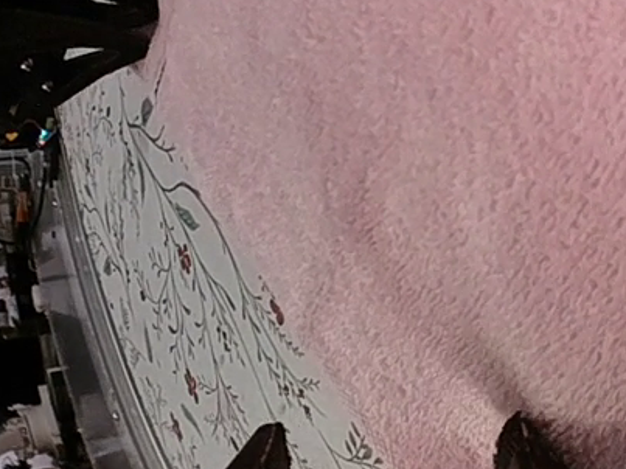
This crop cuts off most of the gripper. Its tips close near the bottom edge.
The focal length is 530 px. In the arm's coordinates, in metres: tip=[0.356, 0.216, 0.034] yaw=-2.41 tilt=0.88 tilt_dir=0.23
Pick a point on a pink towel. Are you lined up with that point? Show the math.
Pink towel: pixel (519, 92)
Where the gripper would land if lowered straight down: (483, 396)
Offset right in the image ≈ 0.008 m
Offset up in the image ≈ 0.068 m
Image right, in the arm's axes = (cos(yaw), sin(yaw)) = (cos(-2.41), sin(-2.41)) = (-0.744, -0.668)
Image up, in the arm's axes = (-sin(yaw), cos(yaw)) = (0.668, -0.744)
Move = offset right × image right + offset up × image up = 0.008 × (-0.744, -0.668) + 0.068 × (0.668, -0.744) = (0.039, -0.056) m
Target = tip + move = (0.356, 0.216) + (0.039, -0.056) = (0.395, 0.160) m
Length of the move = √(0.039² + (-0.056)²) = 0.068 m
Lined up (within 0.02 m)? 0.068 ≥ 0.02, so no
